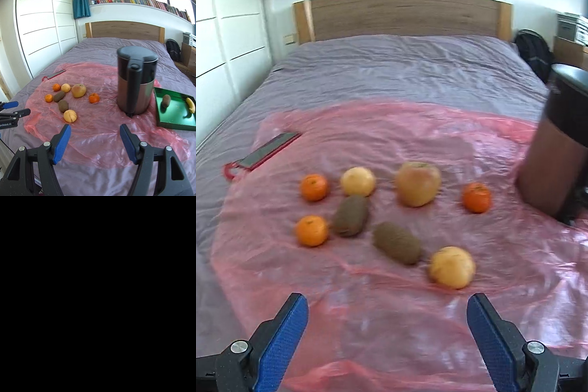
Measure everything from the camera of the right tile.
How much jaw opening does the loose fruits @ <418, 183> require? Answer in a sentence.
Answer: That'd be about 70 millimetres.
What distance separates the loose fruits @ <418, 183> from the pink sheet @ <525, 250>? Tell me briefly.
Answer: Just about 176 millimetres.
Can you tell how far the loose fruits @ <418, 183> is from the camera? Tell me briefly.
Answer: Looks like 347 millimetres.
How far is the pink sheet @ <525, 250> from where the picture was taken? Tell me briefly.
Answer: Estimated at 291 millimetres.
